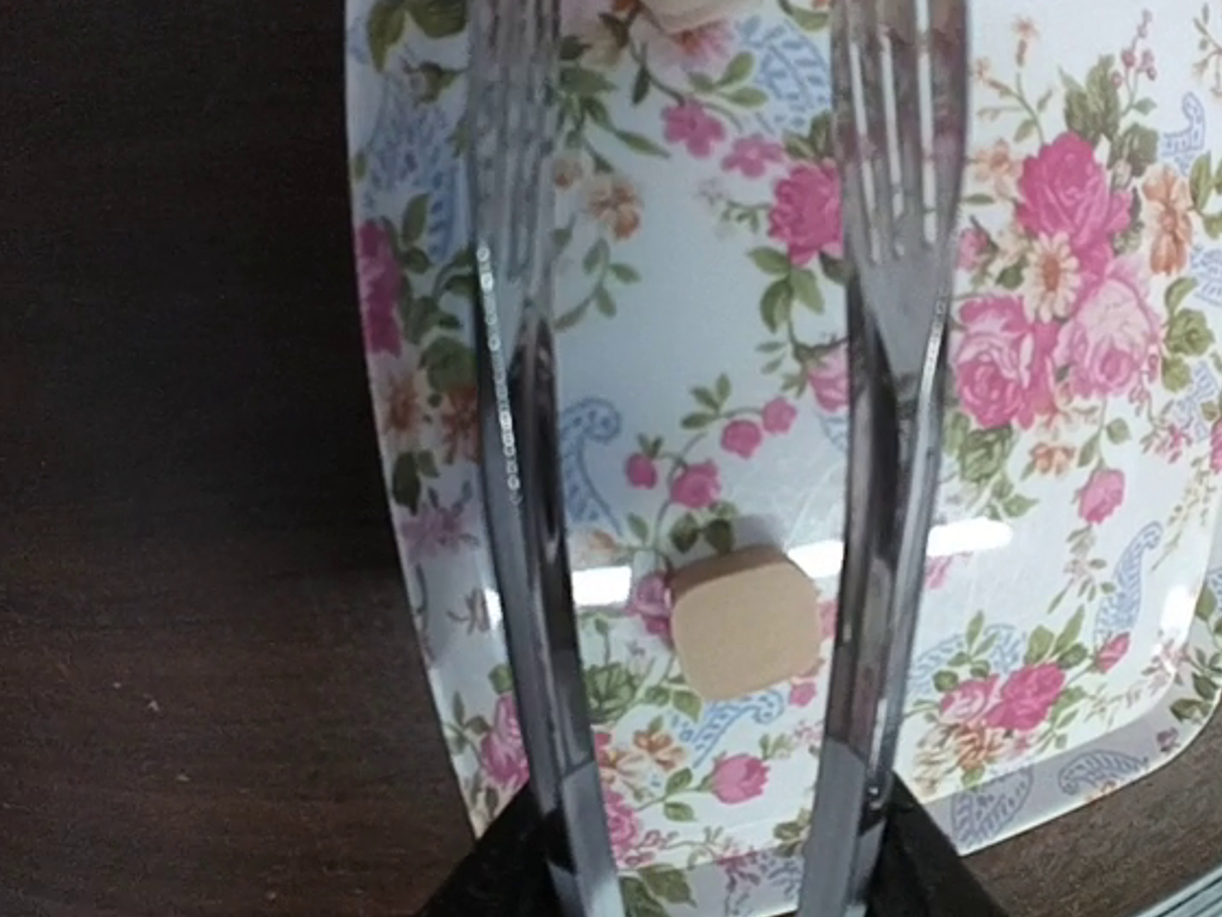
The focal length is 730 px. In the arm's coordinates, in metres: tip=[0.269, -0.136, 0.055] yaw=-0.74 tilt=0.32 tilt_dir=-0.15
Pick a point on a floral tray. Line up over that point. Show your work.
Floral tray: pixel (1138, 212)
Going straight down, the gripper lands at: (648, 646)
Error right in the picture ~ 0.109 m
Error up in the picture ~ 0.086 m
Picture right, in the arm's axes = (cos(yaw), sin(yaw)) = (cos(-0.74), sin(-0.74)) = (0.738, -0.674)
Picture up, in the arm's axes = (-sin(yaw), cos(yaw)) = (0.674, 0.738)
Move = error right * picture right + error up * picture up = 0.109 * (0.738, -0.674) + 0.086 * (0.674, 0.738) = (0.138, -0.010) m
New position = tip + move = (0.269, -0.136) + (0.138, -0.010) = (0.407, -0.146) m
Length of the move = sqrt(0.138**2 + (-0.010)**2) = 0.138 m
Lined up to begin with (within 0.02 m)? 0.138 >= 0.02, so no
